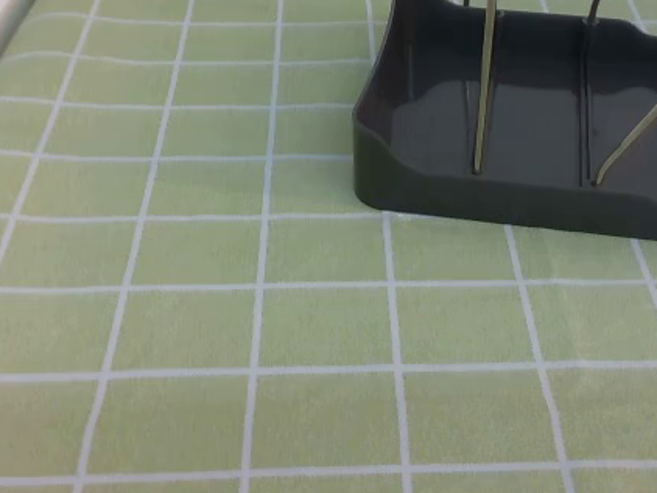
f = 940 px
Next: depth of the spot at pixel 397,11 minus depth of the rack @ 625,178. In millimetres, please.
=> 61
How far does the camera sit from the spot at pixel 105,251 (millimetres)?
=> 379
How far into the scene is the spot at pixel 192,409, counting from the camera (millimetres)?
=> 316
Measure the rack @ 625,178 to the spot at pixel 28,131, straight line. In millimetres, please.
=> 271
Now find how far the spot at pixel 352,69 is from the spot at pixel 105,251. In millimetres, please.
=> 173
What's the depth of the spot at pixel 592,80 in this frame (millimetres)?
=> 468
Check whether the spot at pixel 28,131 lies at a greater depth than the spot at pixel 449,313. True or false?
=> True
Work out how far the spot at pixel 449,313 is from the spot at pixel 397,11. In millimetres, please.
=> 186
